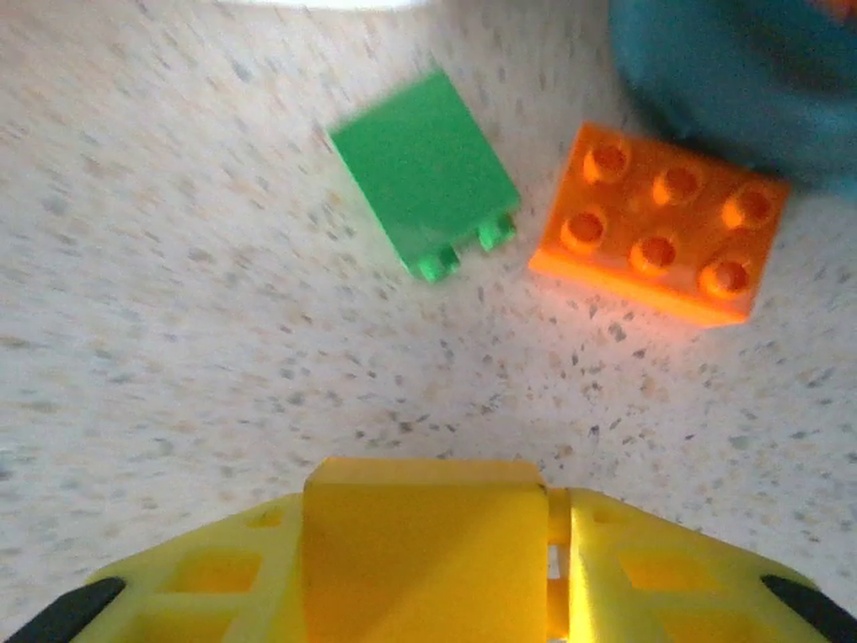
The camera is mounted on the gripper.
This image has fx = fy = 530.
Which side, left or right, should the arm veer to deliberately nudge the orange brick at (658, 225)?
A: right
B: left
A: right

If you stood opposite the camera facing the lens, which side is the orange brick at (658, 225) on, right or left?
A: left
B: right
A: left

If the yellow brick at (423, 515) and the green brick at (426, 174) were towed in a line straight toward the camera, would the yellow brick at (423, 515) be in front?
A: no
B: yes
B: yes

